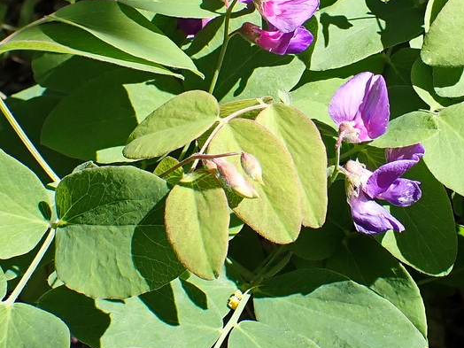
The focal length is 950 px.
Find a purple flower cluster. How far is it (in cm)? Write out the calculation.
Position in the image: (386, 178)
Endpoints: (357, 75), (389, 229)
Size in the image = √((389 - 357)² + (229 - 75)²) = 157 px
True size ≈ 3.8 cm
Distance from the camera = focal length × true size / size in the image = 950 × 3.8 / 157 = 23.0 cm
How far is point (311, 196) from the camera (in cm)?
20.7
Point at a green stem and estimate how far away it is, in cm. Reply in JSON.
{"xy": [226, 39], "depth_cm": 23.9}
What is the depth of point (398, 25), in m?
0.263
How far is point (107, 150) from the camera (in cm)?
25.4
